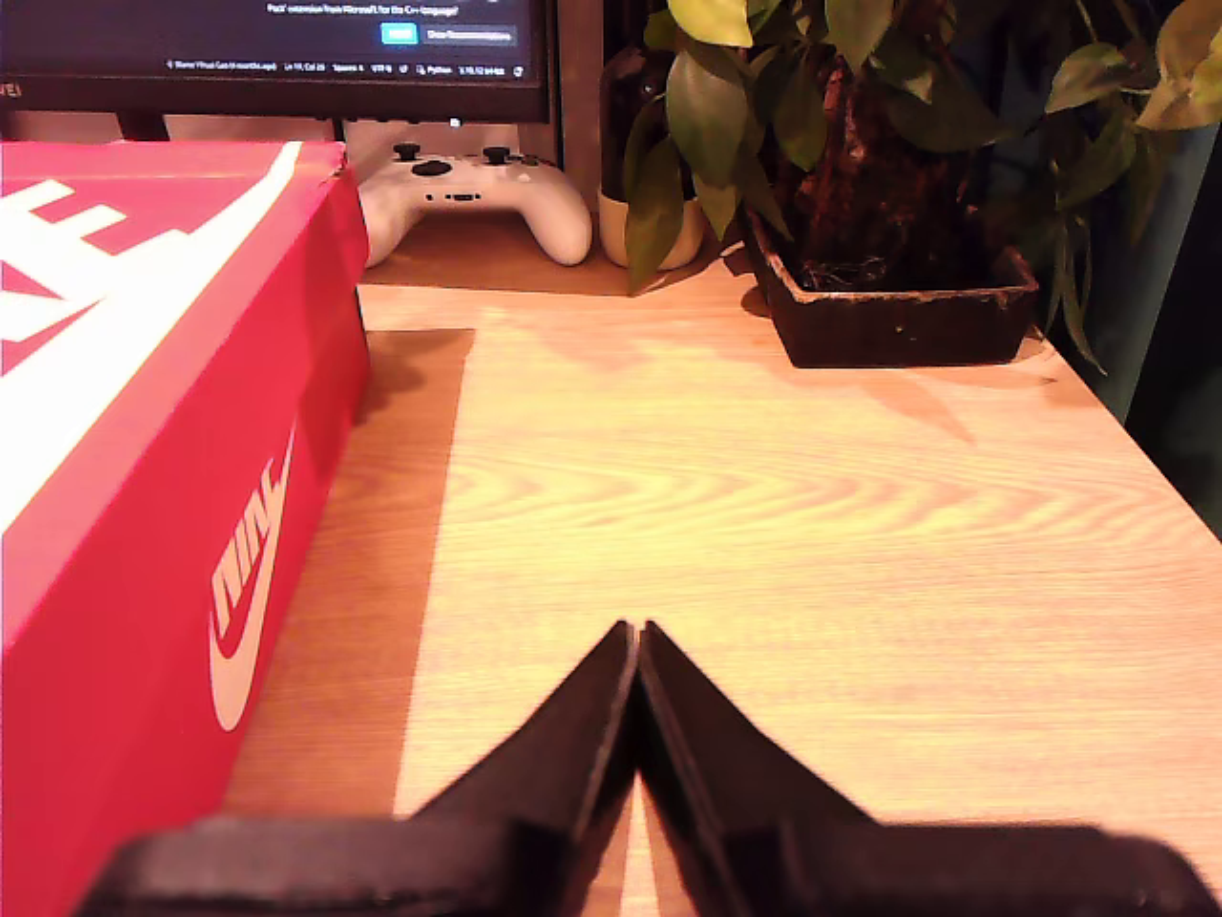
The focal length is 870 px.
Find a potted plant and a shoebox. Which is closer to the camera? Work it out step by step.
Potted plant: at (888, 318), depth ≈ 42.6 cm
Shoebox: at (153, 442), depth ≈ 20.3 cm
Depths: 20.3 < 42.6
Closer to the camera: shoebox
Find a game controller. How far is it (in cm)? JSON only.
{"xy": [478, 190], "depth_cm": 54.6}
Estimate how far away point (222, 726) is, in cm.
24.6
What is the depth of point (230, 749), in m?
0.254
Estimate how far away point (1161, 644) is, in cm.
29.5
